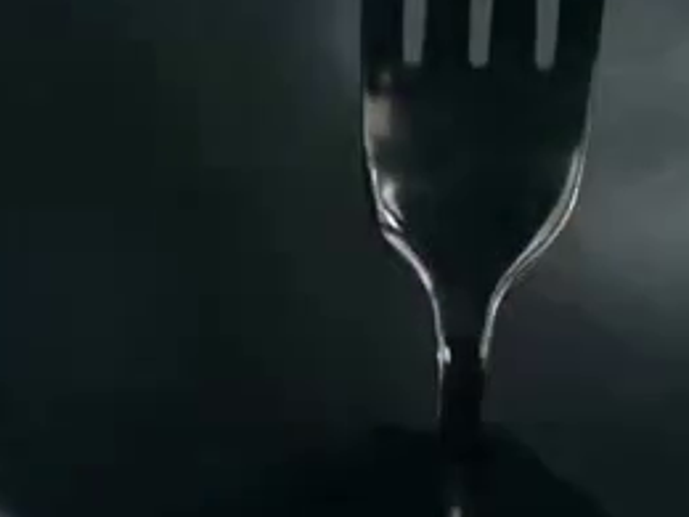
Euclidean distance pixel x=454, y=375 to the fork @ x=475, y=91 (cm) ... 3.3
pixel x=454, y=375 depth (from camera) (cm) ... 10.1
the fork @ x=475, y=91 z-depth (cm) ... 10.1
